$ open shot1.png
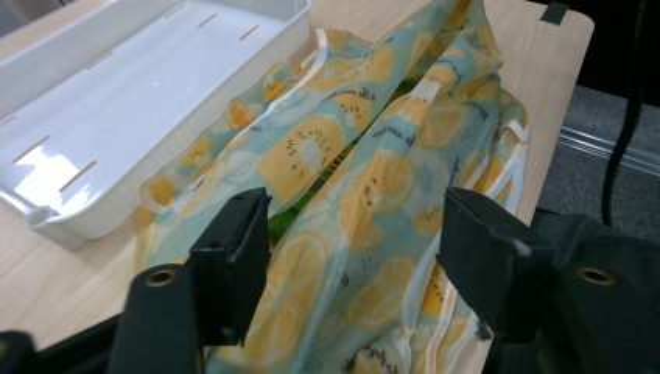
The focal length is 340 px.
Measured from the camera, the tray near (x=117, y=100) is three hundred twenty-five millimetres away.
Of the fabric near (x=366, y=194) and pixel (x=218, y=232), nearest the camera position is pixel (x=218, y=232).
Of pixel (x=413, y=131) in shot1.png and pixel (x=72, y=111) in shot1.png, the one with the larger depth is pixel (x=72, y=111) in shot1.png.
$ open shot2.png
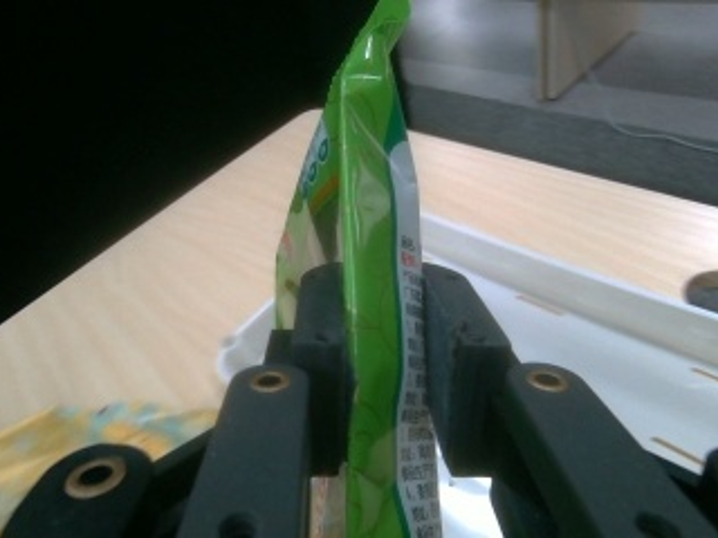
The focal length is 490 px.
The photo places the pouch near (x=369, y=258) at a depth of eighty-seven millimetres.
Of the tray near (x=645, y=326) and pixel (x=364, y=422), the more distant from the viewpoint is the tray near (x=645, y=326).
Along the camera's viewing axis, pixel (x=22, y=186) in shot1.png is two hundred sixty-three millimetres out.
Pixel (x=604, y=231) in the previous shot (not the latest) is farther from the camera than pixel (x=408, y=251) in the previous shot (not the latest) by one hundred nineteen millimetres.
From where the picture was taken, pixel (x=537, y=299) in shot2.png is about three hundred sixty-three millimetres away.
